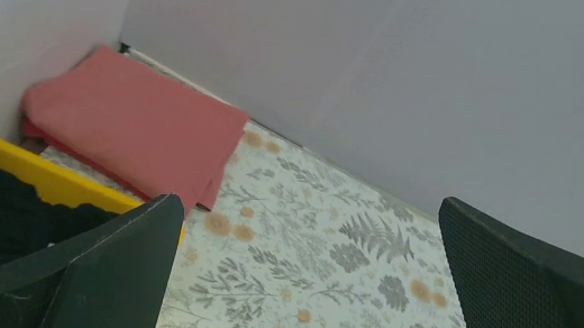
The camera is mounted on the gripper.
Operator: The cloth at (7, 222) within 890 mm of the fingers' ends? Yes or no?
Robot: yes
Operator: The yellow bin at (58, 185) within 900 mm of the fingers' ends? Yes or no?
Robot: yes
